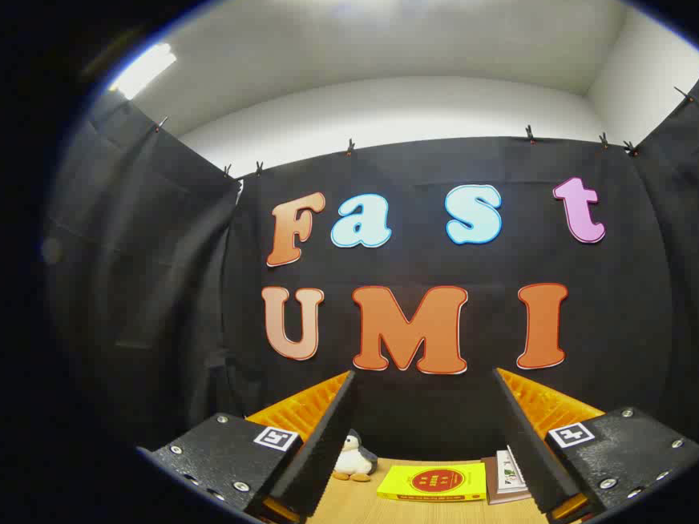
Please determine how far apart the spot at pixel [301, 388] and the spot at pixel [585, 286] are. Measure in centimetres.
104.8
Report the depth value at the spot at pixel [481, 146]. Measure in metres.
0.794
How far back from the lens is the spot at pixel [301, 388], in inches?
34.7
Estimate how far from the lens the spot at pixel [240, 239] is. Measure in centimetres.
121.7
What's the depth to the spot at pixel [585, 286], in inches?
20.8
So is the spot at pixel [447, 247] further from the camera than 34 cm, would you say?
Yes.
